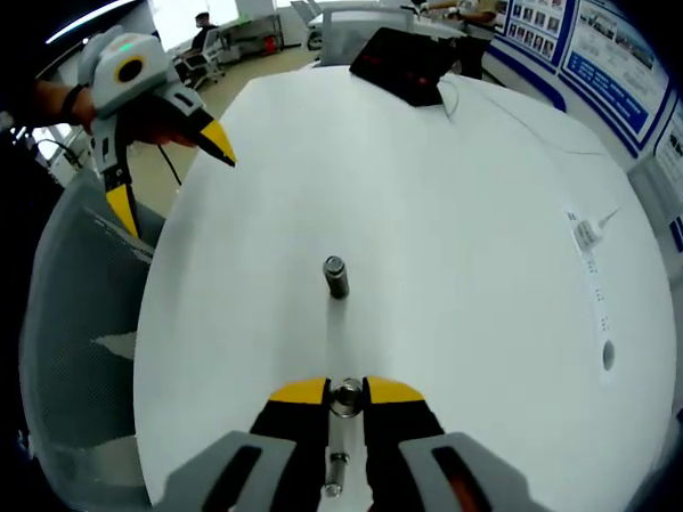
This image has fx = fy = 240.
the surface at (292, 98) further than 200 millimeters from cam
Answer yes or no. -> Yes.
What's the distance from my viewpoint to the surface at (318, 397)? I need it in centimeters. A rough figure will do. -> 8 centimeters.
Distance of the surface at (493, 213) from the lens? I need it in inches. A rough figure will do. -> Around 9 inches.
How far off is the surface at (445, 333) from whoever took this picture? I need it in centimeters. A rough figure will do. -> Around 18 centimeters.
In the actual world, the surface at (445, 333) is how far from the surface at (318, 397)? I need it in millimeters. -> Best guess: 142 millimeters.
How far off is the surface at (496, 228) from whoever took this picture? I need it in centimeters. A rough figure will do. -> Depth: 23 centimeters.
